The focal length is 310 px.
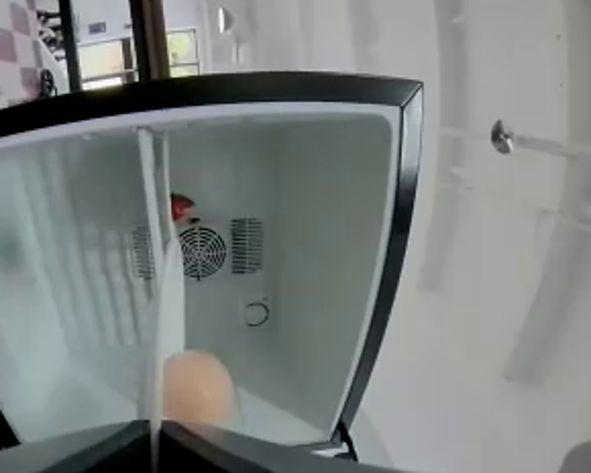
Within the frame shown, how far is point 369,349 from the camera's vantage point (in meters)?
0.323

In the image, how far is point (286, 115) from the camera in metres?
0.230

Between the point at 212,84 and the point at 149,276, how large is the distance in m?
0.327

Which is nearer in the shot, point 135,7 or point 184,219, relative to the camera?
point 184,219

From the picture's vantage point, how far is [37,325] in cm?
31.1

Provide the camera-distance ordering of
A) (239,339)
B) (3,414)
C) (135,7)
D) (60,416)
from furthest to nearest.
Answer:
(135,7) > (239,339) > (60,416) > (3,414)

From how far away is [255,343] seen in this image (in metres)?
0.501

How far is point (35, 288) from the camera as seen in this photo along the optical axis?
319 millimetres

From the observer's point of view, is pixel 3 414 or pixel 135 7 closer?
pixel 3 414

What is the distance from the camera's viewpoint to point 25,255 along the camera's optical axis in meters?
0.300

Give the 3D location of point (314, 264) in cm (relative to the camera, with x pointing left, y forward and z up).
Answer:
(-2.4, 39.1, -3.3)

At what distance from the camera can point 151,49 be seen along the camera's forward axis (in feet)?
2.025

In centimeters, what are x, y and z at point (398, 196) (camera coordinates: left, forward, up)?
(-8.5, 27.3, 3.3)

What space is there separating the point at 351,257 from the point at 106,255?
0.333 meters

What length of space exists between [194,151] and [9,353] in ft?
1.181

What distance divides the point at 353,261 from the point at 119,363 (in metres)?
0.378

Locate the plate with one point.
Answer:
(155,288)

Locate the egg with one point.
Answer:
(200, 388)

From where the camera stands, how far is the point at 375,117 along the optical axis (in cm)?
25.4
